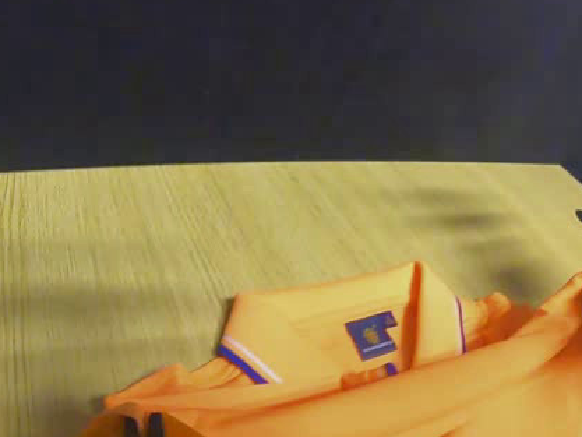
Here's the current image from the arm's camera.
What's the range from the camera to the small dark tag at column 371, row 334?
26.7cm.
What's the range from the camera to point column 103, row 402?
18.2cm.
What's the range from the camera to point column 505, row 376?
25.5cm.
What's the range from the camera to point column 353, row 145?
42.2cm.
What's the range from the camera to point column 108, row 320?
22.1cm.
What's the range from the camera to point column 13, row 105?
24.5cm.
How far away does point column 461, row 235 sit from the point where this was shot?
40.9cm.
